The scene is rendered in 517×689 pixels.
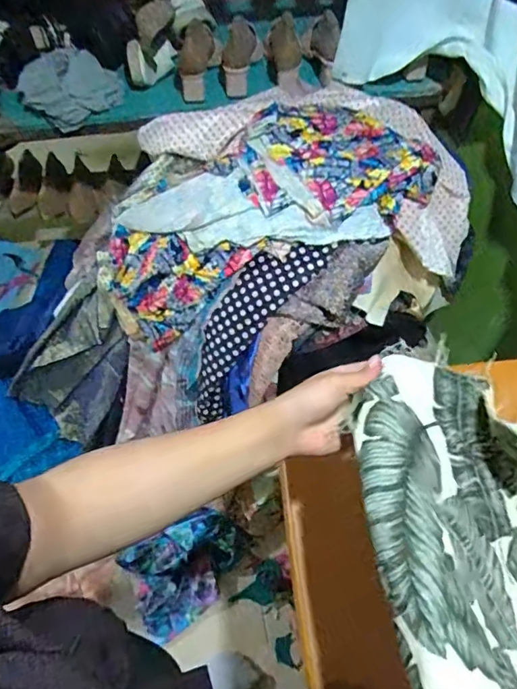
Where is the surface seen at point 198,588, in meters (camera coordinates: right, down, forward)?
(-0.139, 0.569, 1.197)

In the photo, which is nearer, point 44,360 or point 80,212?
point 44,360

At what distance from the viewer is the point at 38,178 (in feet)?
4.982

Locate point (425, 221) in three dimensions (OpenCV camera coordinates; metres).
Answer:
(0.301, -0.222, 0.928)

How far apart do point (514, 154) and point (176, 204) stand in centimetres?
66.1

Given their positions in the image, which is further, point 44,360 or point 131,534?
point 44,360

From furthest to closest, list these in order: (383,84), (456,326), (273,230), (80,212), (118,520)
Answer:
(80,212) → (456,326) → (383,84) → (273,230) → (118,520)

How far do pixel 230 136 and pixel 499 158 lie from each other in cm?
60.0

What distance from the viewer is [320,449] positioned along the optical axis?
0.453m

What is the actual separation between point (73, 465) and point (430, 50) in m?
1.062

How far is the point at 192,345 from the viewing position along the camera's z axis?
3.119 feet

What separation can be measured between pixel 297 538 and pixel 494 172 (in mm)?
948

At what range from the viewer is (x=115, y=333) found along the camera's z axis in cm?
107.6

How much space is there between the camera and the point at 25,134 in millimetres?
1092

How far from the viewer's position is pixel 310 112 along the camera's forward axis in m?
0.952

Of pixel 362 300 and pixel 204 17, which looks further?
pixel 204 17

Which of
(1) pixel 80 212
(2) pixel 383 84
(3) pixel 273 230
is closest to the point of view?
(3) pixel 273 230

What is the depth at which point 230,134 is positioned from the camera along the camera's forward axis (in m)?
0.938

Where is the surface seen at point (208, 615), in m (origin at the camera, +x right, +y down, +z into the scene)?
(-0.113, 0.621, 1.177)

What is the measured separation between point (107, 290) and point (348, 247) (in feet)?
1.627

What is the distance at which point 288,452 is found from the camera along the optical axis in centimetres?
44.4

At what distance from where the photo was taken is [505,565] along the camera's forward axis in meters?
0.466

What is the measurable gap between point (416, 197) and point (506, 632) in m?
0.676
